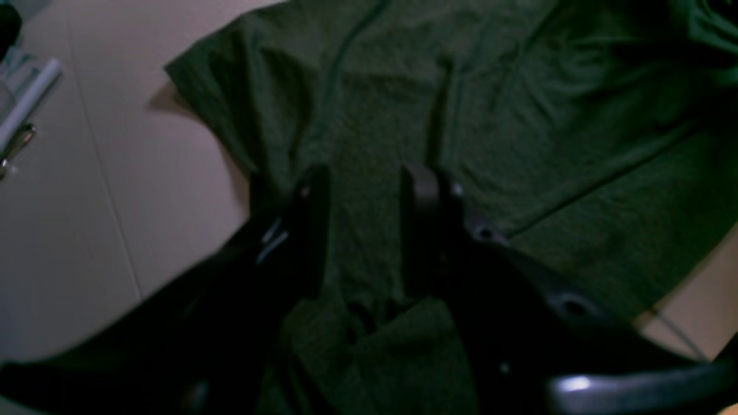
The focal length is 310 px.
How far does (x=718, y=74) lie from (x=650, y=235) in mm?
147

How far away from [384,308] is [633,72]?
248 millimetres

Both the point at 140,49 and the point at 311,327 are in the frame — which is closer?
the point at 311,327

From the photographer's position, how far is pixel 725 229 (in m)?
0.190

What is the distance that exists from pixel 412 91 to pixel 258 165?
0.406ft

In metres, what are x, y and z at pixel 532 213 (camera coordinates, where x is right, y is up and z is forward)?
(0.100, -0.002, 0.197)

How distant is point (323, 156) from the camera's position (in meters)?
0.219

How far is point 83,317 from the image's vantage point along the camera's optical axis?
19.2 cm

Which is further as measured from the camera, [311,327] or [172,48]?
[172,48]

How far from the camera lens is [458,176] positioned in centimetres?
20.8

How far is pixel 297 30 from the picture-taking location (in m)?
0.254

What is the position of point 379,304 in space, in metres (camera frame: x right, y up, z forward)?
(0.003, -0.055, 0.187)

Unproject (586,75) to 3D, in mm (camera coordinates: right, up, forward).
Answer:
(155, 99, 227)

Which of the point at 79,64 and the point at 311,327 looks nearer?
the point at 311,327

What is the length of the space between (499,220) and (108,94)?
0.310 meters

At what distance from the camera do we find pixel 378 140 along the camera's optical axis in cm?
22.2

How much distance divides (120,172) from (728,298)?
40.0 cm

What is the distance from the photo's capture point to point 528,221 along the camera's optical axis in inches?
7.70

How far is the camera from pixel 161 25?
0.267 metres

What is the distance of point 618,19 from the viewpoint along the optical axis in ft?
0.805

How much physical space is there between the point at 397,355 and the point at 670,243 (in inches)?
7.03
